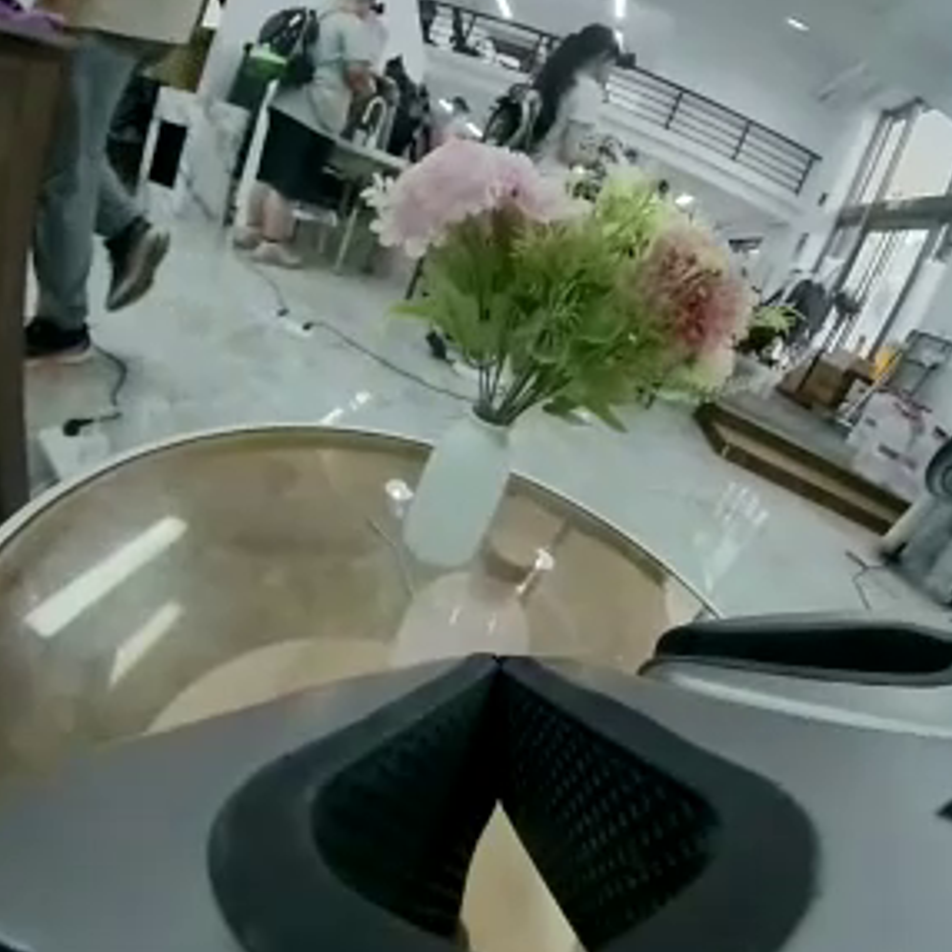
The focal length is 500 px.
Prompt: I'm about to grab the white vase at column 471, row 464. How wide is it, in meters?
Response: My estimate is 0.060 m.

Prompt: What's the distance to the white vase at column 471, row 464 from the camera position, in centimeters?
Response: I'd estimate 34.6 cm.

